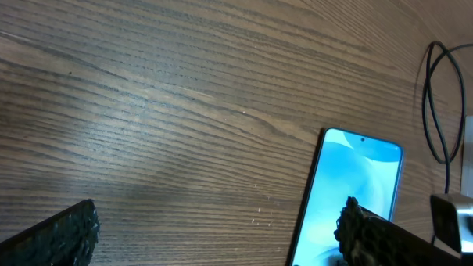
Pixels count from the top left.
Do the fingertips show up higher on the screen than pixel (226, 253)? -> yes
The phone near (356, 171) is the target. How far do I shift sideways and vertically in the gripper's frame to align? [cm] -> 15.0 cm right; 9.9 cm down
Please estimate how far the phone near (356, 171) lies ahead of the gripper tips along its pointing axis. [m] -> 0.162 m
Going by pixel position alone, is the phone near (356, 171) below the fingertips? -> no
